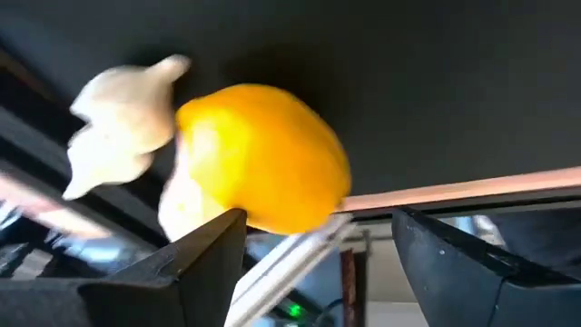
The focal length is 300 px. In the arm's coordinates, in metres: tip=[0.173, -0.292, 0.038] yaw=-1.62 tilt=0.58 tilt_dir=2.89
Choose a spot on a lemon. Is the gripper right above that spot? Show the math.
Lemon: pixel (263, 155)
Going straight down, the gripper lands at: (321, 200)
Offset right in the image: about -0.022 m
Offset up in the image: about 0.019 m
Image right, in the arm's axes = (cos(yaw), sin(yaw)) = (cos(-1.62), sin(-1.62)) = (-0.049, -0.999)
Image up, in the arm's axes = (-sin(yaw), cos(yaw)) = (0.999, -0.049)
Move = offset right * image right + offset up * image up = -0.022 * (-0.049, -0.999) + 0.019 * (0.999, -0.049) = (0.020, 0.021) m
Goal = tip + move = (0.173, -0.292) + (0.020, 0.021) = (0.193, -0.271) m
Distance to move = sqrt(0.020^2 + 0.021^2) = 0.029 m
Lined up (within 0.02 m)? 0.029 >= 0.02, so no
